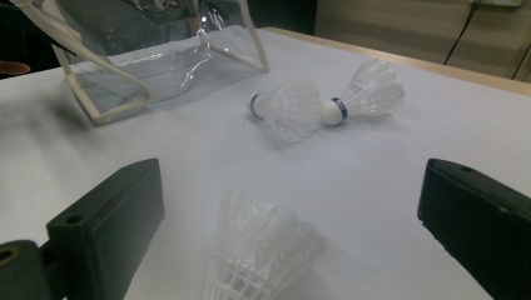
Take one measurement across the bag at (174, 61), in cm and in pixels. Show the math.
Real size ≈ 31.1 cm
Edges: (60, 61), (266, 61)
Size in pixels = 266 - 60 = 206 px
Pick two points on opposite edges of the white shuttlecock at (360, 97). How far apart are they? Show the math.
Real size ≈ 4.3 cm
Edges: (348, 85), (377, 114)
Size in pixels = √((377 - 348)² + (114 - 85)²) = 41 px
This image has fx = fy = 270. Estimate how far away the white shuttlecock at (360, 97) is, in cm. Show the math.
Distance from the camera = focal length × real size / size in pixels = 270 × 4.3 / 41 = 28.3 cm
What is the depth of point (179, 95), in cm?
36.2
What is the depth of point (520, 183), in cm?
20.6
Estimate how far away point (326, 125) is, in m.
0.285
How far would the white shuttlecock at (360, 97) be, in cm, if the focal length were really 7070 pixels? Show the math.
Distance from the camera = focal length × real size / size in pixels = 7070 × 4.3 / 41 = 741.5 cm
